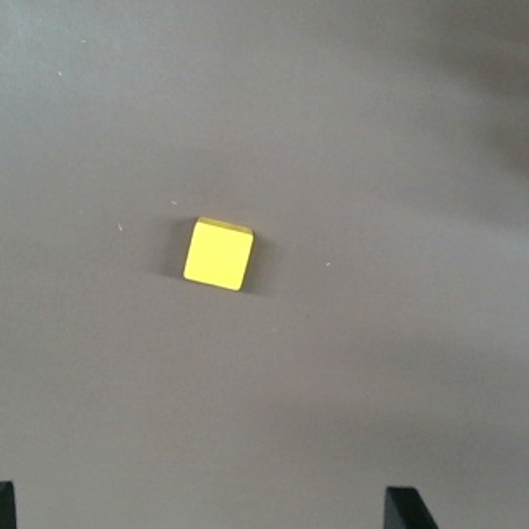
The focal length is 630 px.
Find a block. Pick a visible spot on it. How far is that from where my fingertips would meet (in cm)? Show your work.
Where the fingertips would meet: pixel (206, 502), depth ≈ 16.4 cm
Block: pixel (216, 252), depth ≈ 53.1 cm
Forward = object depth − fingertip depth = 53.1 − 16.4 = 36.7 cm
Right of the fingertips ≈ -1.5 cm
Down from the fingertips ≈ -7.8 cm
Straight-line distance = √(forward² + right² + down²) = √(36.7² + (-1.5)² + (-7.8)²) = 37.5 cm
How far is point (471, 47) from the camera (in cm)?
54.9
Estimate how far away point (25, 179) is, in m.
0.566
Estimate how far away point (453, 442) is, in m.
0.619
